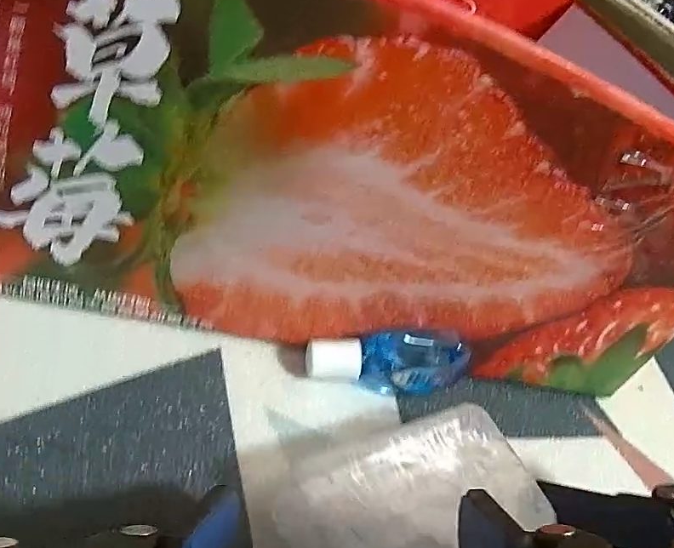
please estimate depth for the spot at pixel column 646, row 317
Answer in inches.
~9.4 inches

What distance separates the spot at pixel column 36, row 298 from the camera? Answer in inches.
~7.5 inches

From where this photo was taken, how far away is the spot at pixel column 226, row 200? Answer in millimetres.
~176 millimetres

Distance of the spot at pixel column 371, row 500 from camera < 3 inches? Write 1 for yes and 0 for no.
0

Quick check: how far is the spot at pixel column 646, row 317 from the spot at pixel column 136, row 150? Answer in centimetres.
~20.1 centimetres

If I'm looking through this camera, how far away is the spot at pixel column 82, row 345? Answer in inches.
~7.5 inches

